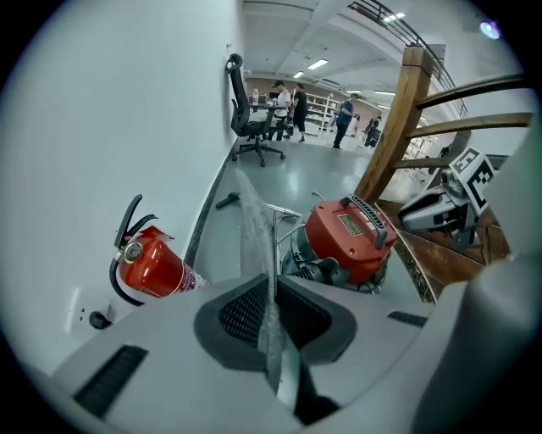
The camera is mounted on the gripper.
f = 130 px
Do you see a black office chair anywhere?
=> Yep.
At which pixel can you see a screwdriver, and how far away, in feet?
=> Not in view.
Depth reading at the surface at <335, 173>?
=> 5.0 feet.
Can you see a smooth grey floor?
=> Yep.
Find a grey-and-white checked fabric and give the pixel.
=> Grey-and-white checked fabric not visible.
